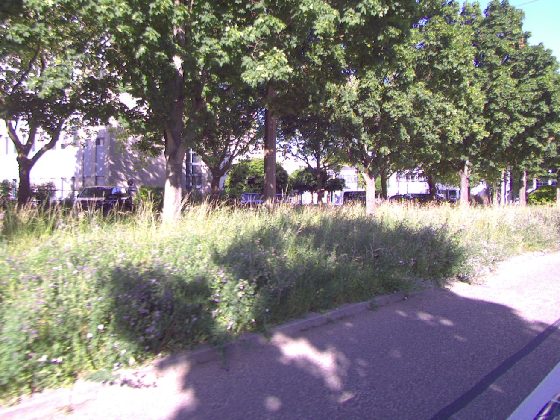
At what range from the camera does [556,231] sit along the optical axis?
42.3ft

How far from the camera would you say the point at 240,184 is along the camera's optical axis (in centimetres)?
4544

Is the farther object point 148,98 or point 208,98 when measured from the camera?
point 208,98

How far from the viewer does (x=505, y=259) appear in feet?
31.6

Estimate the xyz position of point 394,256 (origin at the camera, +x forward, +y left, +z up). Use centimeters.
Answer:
(700, -177, -70)

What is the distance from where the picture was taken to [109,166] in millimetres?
33195

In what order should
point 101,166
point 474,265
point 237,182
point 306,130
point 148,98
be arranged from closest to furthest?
point 474,265 → point 148,98 → point 306,130 → point 101,166 → point 237,182

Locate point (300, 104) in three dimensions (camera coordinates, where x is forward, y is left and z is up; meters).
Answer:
(13.79, -0.63, 3.30)

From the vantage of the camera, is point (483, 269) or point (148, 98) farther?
point (148, 98)

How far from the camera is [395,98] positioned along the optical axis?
18.6 meters

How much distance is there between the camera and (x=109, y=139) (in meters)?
33.1

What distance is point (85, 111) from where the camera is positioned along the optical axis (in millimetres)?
11634

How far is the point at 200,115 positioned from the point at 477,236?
8.48 m

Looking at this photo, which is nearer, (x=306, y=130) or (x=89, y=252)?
(x=89, y=252)

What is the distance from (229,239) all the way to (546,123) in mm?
28223

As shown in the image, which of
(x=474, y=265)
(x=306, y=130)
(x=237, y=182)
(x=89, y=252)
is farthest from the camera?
(x=237, y=182)

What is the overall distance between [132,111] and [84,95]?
1.76 m

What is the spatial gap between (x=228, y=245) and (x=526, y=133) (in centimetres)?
2964

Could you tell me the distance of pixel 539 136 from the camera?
28519mm

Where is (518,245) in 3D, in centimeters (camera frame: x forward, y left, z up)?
(1078, -549, -79)

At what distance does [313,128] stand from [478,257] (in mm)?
12127

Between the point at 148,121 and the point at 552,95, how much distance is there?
25.4m

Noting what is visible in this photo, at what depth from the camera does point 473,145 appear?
28654 mm
